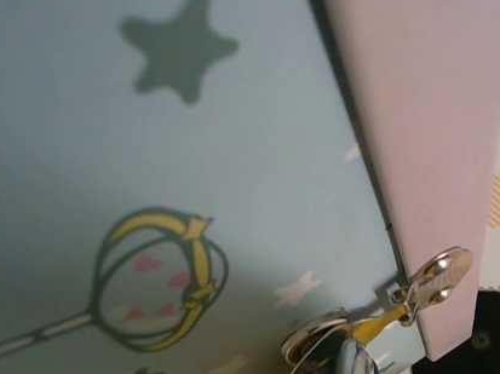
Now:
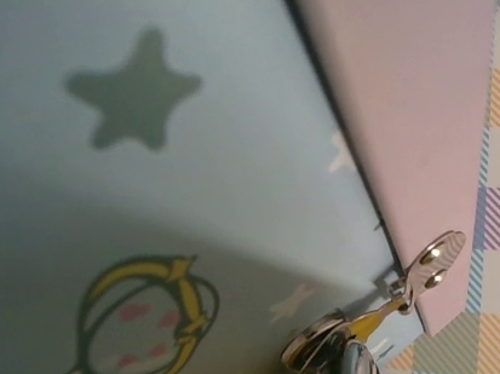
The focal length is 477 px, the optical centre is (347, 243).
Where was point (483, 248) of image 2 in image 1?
hidden
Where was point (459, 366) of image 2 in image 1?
out of view
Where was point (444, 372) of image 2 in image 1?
out of view
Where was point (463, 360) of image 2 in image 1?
out of view
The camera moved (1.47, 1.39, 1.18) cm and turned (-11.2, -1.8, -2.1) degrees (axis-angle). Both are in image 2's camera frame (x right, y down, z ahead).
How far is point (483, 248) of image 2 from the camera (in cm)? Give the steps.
Same point in image 1: hidden, so can't triangulate
Depth ≈ 65.9 cm
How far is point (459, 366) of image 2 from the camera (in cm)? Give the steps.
Same point in image 1: out of view, so can't triangulate
Depth ≈ 64.8 cm
